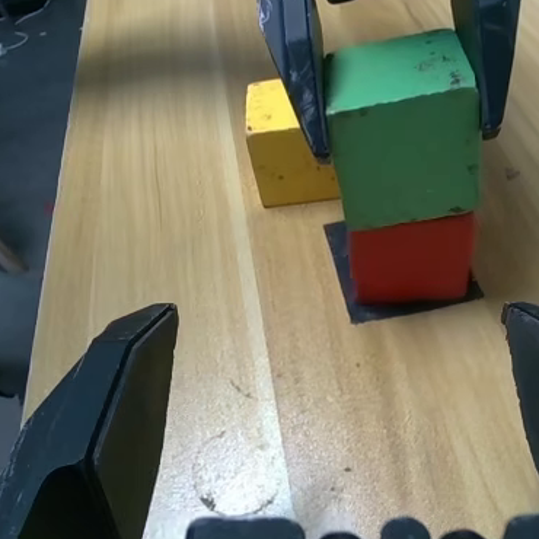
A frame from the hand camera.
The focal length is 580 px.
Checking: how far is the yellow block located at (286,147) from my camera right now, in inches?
Somewhere near 9.1 inches.
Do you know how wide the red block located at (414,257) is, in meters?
Around 0.041 meters across.
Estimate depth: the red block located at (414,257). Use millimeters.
I'd say 193 millimeters.
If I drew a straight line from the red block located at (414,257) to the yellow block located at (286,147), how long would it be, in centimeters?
Straight line: 7.4 centimeters.
